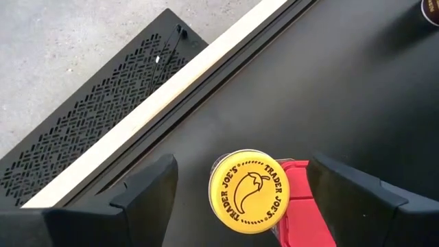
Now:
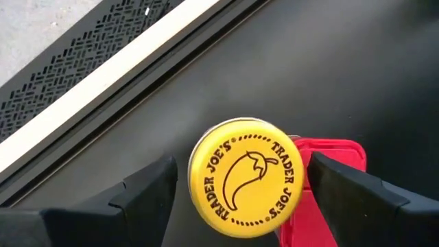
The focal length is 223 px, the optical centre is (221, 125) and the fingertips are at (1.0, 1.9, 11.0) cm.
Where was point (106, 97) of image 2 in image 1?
[138, 137]
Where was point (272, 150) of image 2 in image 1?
[265, 170]
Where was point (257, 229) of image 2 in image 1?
[259, 226]
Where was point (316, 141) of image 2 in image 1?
[299, 162]
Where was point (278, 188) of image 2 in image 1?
[272, 196]
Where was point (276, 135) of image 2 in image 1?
[267, 160]
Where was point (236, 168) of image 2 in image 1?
[241, 184]
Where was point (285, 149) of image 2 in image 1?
[274, 169]
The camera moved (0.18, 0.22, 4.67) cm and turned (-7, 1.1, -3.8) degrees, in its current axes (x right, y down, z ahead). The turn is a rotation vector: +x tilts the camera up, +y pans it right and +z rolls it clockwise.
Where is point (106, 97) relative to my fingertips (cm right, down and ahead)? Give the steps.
In image 1: (138, 137)
Lens distortion: small
Corrected for the turn = (138, 137) rotated by (7, -1.1, 3.8) degrees = (133, 104)
Disparity in x = 133 - 106 = 27 px
Pixels from centre = 133 - 221 = -88 px
Depth = (focal length × move right - pixels from centre × move ahead) / disparity = (223 × 0.18 - (-88) × 4.67) / 27 = (40.14 - (-410.96)) / 27 = 451.1 / 27 = 16.7 cm
Right of the camera = (x - centre x) × depth / focal length = (106 - 221) × 16.7 / 223 = -8.6 cm
Down from the camera = (y - centre y) × depth / focal length = (97 - 125) × 16.7 / 223 = -2.1 cm
Offset = (right, down, depth) - fingertips = (-8.6, -2.1, 16.7) - (1.0, 1.9, 11.0) = (-9.6, -4.0, 5.7) cm
Between the fingers? no
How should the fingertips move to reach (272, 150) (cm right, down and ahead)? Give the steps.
In image 1: (265, 170)
Lens distortion: small
Corrected for the turn = (265, 170) rotated by (7, -1.1, 3.8) degrees = (258, 145)
Disparity in x = 258 - 272 = -14 px
Pixels from centre = 258 - 221 = 37 px
Depth = (focal length × move right - pixels from centre × move ahead) / disparity = (223 × 0.18 - 37 × 4.67) / (-14) = (40.14 - 172.79) / (-14) = -132.65 / (-14) = 9.5 cm
Right of the camera = (x - centre x) × depth / focal length = (272 - 221) × 9.5 / 223 = 2.2 cm
Down from the camera = (y - centre y) × depth / focal length = (150 - 125) × 9.5 / 223 = 1.1 cm
Offset = (right, down, depth) - fingertips = (2.2, 1.1, 9.5) - (1.0, 1.9, 11.0) = (1.2, -0.8, -1.5) cm
Between the fingers? maybe
